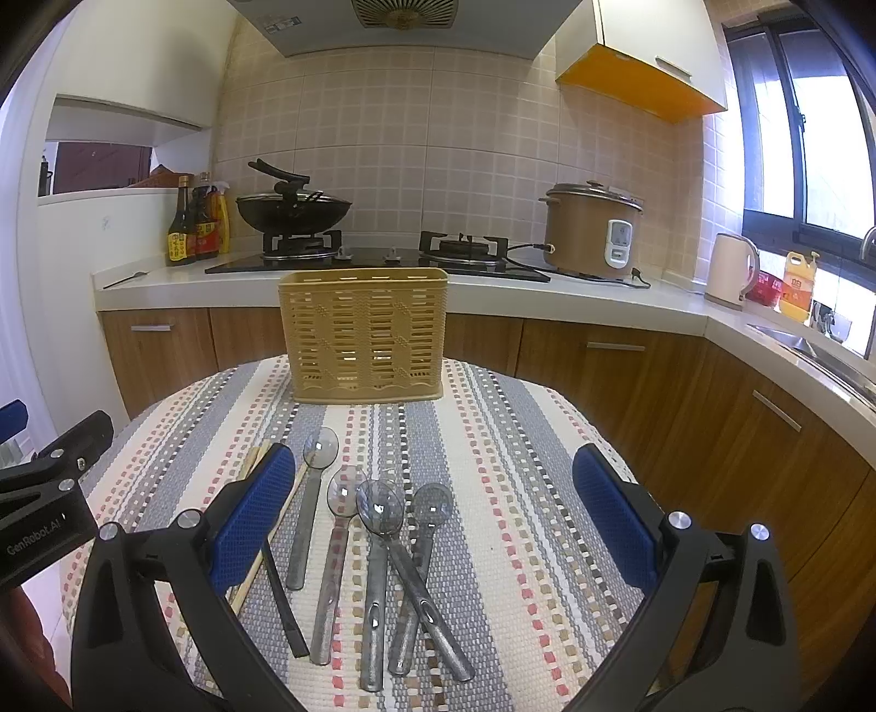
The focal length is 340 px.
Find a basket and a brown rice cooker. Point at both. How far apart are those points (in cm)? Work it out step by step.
Basket: at (363, 332), depth ~ 35.0 cm
Brown rice cooker: at (591, 220), depth ~ 72.3 cm
Offset in the image plane ~ 55.3 cm
Depth offset = 72.3 - 35.0 = 37.3 cm
Straight-line distance = sqrt(offset in the image plane**2 + depth offset**2) = sqrt(55.3**2 + 37.3**2) = 66.7 cm
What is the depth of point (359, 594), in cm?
17.5
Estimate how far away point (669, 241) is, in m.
1.05
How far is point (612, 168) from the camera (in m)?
0.96
